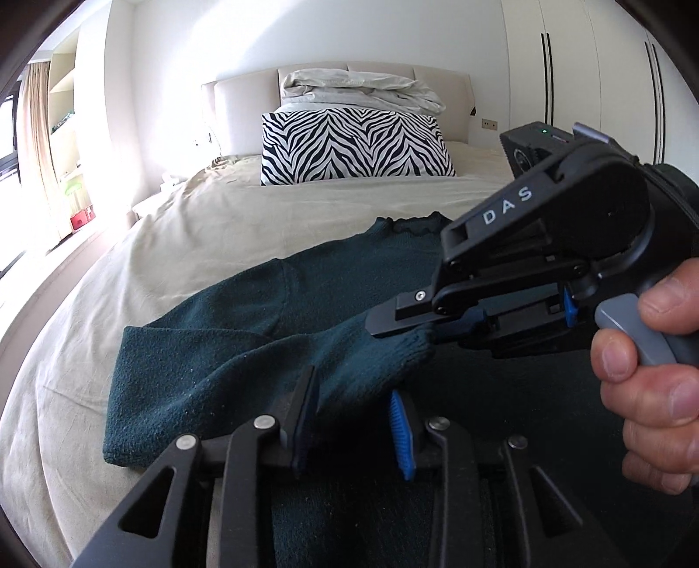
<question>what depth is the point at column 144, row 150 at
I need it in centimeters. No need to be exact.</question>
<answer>138</answer>
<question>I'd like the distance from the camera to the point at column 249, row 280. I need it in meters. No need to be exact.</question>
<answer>0.27</answer>
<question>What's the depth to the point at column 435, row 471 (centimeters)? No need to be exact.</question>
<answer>6</answer>
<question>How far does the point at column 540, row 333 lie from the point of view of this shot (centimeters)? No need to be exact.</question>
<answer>10</answer>
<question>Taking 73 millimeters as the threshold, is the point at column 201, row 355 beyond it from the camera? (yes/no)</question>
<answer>Yes</answer>
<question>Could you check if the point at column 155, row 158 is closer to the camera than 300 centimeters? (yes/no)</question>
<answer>Yes</answer>
